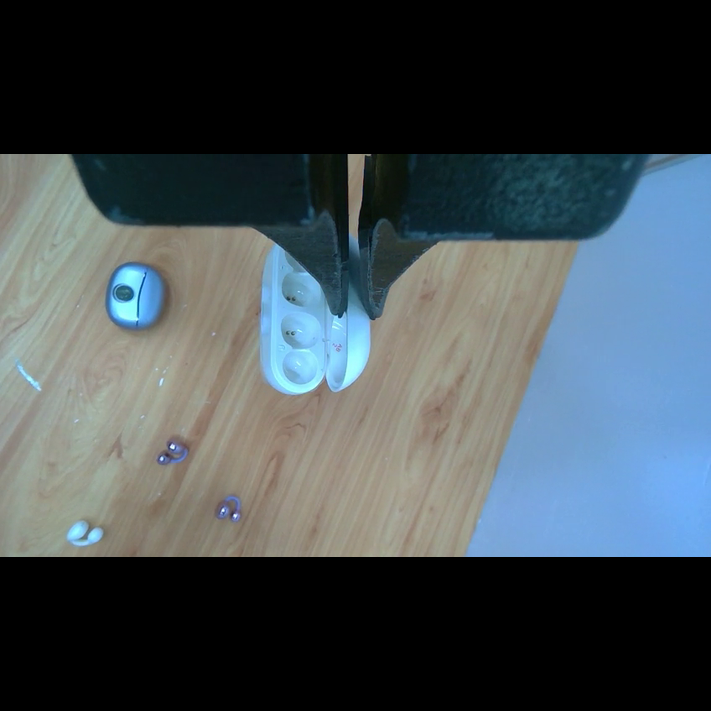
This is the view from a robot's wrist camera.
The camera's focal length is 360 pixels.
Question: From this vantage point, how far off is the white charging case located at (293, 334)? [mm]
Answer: About 147 mm

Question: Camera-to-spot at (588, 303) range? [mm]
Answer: About 562 mm

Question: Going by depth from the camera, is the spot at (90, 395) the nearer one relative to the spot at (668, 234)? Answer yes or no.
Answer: Yes

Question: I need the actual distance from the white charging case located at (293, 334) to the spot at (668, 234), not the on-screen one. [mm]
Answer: About 611 mm

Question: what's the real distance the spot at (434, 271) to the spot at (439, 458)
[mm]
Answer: About 264 mm

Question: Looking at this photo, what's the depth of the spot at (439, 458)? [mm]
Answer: About 519 mm

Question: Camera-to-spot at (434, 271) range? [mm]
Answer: About 498 mm

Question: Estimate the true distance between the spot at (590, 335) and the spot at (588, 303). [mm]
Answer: About 60 mm

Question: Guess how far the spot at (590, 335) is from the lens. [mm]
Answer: About 536 mm

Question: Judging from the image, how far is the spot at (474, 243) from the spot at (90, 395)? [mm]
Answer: About 507 mm

